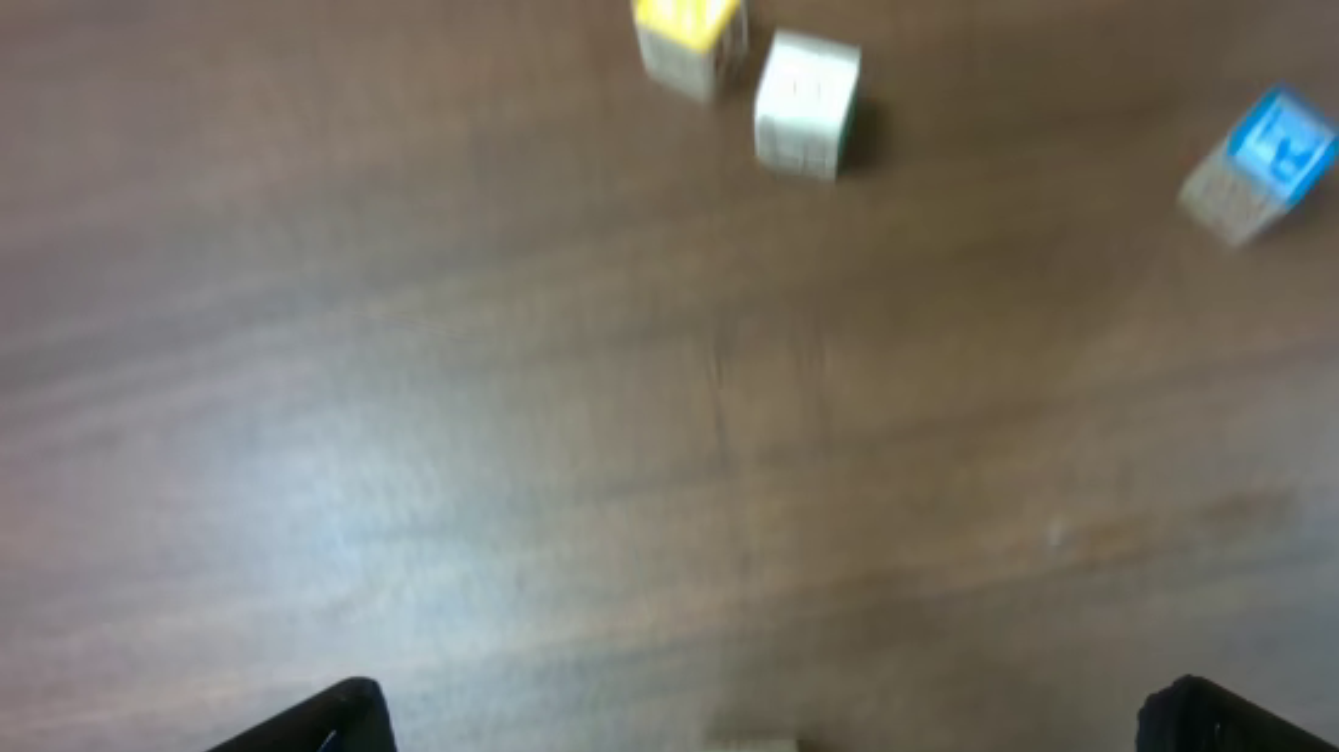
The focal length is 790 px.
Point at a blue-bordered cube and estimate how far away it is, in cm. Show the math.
Location: (1252, 181)
Edge pixels: (1227, 136), (1296, 201)
Size in the image = sqrt((1296 - 1227)^2 + (201 - 136)^2) = 95 px
Actual size ≈ 3.1 cm
Distance = focal length * actual size / size in the image = 790 * 3.1 / 95 = 25.8 cm
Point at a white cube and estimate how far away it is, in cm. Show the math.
Location: (809, 86)
Edge pixels: (758, 94), (850, 116)
Size in the image = sqrt((850 - 758)^2 + (116 - 94)^2) = 95 px
Actual size ≈ 3.2 cm
Distance = focal length * actual size / size in the image = 790 * 3.2 / 95 = 26.6 cm
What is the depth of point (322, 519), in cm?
27.0
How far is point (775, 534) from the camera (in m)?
0.267
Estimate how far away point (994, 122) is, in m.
0.293
